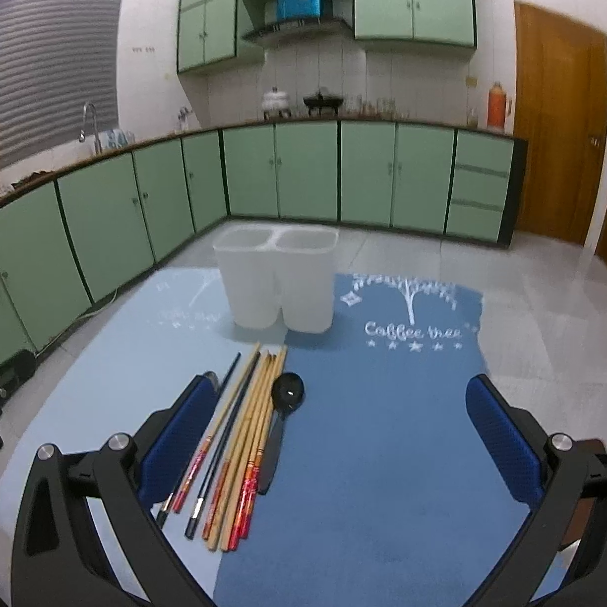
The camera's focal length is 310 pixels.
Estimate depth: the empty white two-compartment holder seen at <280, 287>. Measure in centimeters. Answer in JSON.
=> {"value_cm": 37.0}
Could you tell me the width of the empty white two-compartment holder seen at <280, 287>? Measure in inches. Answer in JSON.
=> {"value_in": 5.6}
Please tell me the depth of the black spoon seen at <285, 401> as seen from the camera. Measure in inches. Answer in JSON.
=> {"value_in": 11.5}
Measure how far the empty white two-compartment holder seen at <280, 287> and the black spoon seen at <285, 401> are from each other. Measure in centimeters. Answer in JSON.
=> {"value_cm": 14.2}
